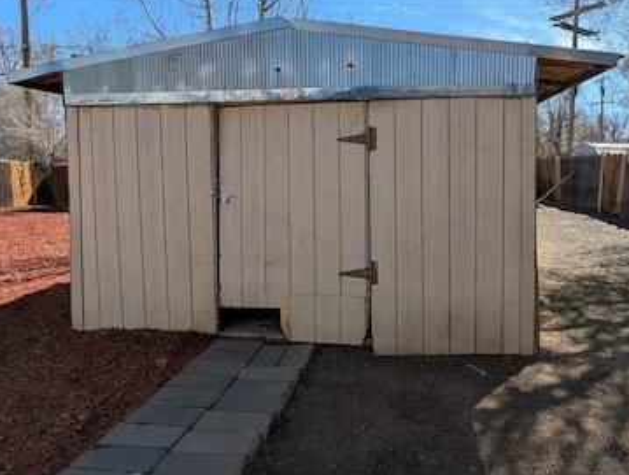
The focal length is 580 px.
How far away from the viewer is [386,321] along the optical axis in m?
4.18

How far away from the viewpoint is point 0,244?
394 inches

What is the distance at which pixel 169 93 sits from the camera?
14.3 ft

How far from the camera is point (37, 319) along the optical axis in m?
5.19

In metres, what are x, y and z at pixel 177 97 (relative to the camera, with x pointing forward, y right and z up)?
(4.34, -1.00, 1.04)

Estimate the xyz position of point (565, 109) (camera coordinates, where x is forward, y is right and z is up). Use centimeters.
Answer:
(3690, 1674, 855)

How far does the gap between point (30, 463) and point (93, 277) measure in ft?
6.85

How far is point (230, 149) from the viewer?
14.5 feet

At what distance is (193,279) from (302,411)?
1634 millimetres

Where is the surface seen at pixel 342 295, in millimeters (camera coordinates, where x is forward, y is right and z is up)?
(4293, 217, -423)

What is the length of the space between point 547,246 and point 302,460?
834cm

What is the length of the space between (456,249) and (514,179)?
63 cm

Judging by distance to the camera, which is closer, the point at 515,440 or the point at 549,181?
the point at 515,440

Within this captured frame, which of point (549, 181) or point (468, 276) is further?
point (549, 181)

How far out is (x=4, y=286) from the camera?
6.61 m

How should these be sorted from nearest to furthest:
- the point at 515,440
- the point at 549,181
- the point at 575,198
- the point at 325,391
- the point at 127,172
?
the point at 515,440, the point at 325,391, the point at 127,172, the point at 575,198, the point at 549,181

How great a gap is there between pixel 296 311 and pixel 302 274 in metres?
0.28

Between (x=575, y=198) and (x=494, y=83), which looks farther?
(x=575, y=198)

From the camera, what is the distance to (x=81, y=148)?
460cm

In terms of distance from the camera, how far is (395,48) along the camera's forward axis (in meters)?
3.94

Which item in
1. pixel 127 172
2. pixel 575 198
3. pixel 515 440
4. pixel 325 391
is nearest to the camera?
pixel 515 440

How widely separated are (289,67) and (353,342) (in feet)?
6.74

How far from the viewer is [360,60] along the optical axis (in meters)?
3.99
